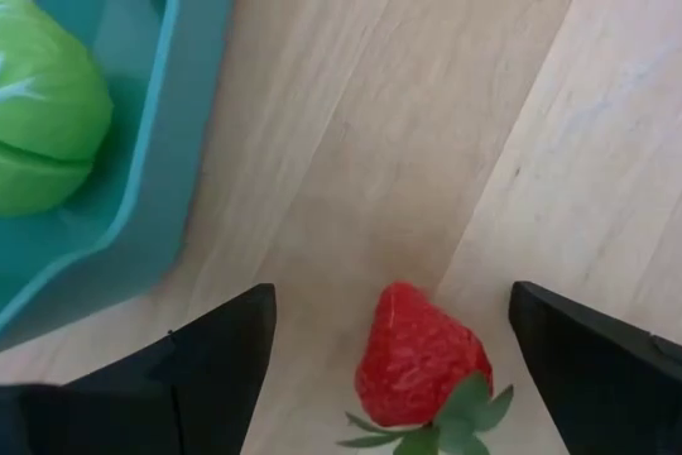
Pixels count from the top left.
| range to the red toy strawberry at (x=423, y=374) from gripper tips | 1 in. |
